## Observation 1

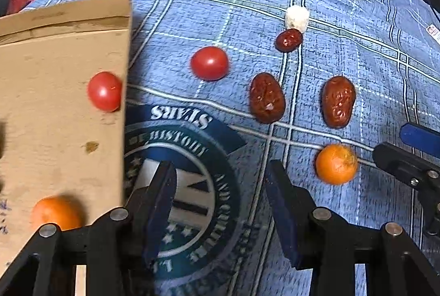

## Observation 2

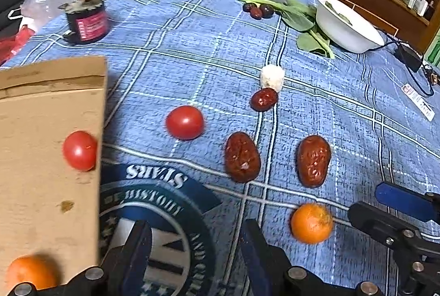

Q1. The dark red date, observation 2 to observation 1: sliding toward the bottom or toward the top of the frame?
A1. toward the top

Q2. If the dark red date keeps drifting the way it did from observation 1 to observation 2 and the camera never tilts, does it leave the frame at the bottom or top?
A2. bottom

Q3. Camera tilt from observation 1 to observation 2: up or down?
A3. up

